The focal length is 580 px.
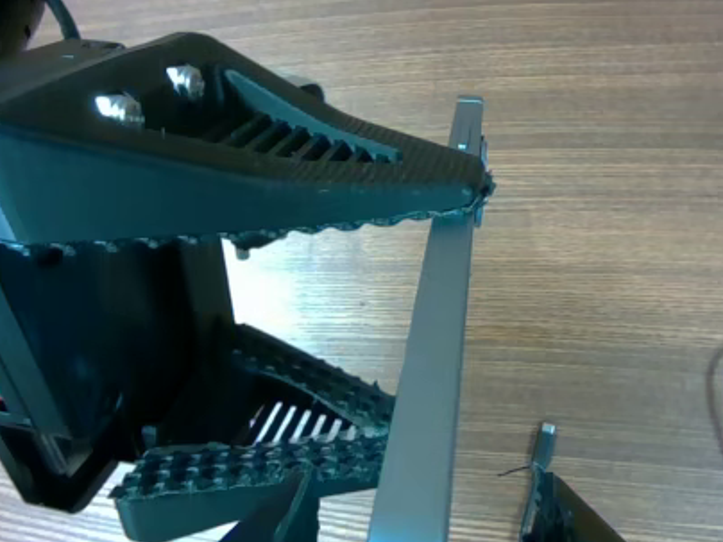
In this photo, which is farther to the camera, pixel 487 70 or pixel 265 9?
pixel 265 9

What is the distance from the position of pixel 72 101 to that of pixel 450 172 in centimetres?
6.4

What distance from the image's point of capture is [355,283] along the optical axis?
0.459 meters

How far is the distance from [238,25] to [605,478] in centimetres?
49.7

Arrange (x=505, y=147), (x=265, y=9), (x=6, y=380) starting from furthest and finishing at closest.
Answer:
(x=265, y=9), (x=505, y=147), (x=6, y=380)

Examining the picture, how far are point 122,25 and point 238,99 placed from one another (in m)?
0.542

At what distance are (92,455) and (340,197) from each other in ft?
0.333

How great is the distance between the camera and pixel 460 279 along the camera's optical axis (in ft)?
0.304

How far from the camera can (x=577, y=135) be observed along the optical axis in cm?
44.8

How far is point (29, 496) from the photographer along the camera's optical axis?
149 millimetres

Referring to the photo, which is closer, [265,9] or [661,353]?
[661,353]

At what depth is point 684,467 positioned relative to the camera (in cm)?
36.6

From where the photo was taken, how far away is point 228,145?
4.04 inches

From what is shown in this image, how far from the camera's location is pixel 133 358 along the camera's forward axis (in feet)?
0.487

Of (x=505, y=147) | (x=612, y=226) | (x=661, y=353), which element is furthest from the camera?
(x=505, y=147)

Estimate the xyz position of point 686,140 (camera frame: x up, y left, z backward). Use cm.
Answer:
(10.1, -25.1, -42.5)

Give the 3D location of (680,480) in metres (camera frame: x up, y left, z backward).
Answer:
(-0.141, -0.215, -0.365)

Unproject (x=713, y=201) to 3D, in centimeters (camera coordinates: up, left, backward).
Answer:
(5.3, -26.3, -40.8)

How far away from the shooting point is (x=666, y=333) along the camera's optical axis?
15.41 inches

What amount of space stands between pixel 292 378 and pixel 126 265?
0.192 feet

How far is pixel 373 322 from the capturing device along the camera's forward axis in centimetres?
44.7

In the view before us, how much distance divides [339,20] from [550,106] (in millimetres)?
208

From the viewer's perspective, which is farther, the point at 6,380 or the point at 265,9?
the point at 265,9
